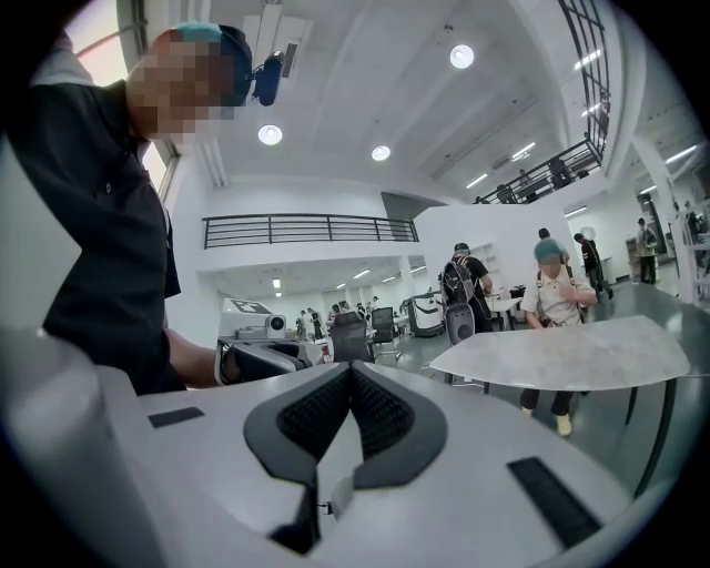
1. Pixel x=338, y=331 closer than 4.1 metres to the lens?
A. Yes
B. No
A
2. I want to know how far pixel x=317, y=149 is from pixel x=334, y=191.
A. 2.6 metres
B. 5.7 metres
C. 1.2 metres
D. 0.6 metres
C
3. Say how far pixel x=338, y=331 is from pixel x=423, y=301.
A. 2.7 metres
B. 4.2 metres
A
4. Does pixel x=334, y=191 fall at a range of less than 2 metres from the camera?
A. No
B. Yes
A
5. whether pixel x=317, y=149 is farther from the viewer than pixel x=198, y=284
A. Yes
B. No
A
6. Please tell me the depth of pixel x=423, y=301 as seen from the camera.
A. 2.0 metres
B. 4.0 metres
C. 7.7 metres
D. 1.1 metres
B
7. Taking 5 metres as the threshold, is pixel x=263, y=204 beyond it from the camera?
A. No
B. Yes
A
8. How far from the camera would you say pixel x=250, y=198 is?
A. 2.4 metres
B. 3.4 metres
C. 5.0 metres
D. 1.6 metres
B
